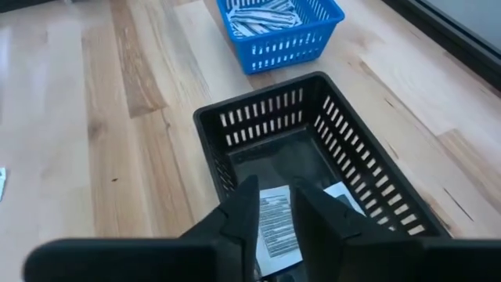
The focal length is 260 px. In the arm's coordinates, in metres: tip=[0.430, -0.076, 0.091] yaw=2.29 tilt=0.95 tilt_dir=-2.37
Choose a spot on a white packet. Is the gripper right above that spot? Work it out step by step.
White packet: at (275, 223)
Spot straight below the gripper: (273, 237)
Offset right in the image: about 0.002 m
Offset up in the image: about 0.010 m
Image right, in the arm's axes = (cos(yaw), sin(yaw)) = (cos(2.29), sin(2.29)) = (-0.659, 0.752)
Image up, in the arm's axes = (-sin(yaw), cos(yaw)) = (-0.752, -0.659)
Move = offset right * image right + offset up * image up = 0.002 * (-0.659, 0.752) + 0.010 * (-0.752, -0.659) = (-0.009, -0.005) m
New position = tip + move = (0.430, -0.076) + (-0.009, -0.005) = (0.421, -0.081) m
Distance to move = sqrt((-0.009)^2 + (-0.005)^2) = 0.010 m
Lined up (within 0.02 m)? 0.010 < 0.02, so yes
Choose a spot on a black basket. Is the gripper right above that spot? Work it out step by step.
Black basket: at (368, 176)
Spot straight below the gripper: (273, 237)
Offset right in the image: about 0.069 m
Offset up in the image: about 0.035 m
Image right, in the arm's axes = (cos(yaw), sin(yaw)) = (cos(2.29), sin(2.29)) = (-0.659, 0.752)
Image up, in the arm's axes = (-sin(yaw), cos(yaw)) = (-0.752, -0.659)
Move = offset right * image right + offset up * image up = 0.069 * (-0.659, 0.752) + 0.035 * (-0.752, -0.659) = (-0.072, 0.029) m
New position = tip + move = (0.430, -0.076) + (-0.072, 0.029) = (0.358, -0.047) m
Distance to move = sqrt((-0.072)^2 + 0.029^2) = 0.078 m
Lined up (within 0.02 m)? 0.078 >= 0.02, so no
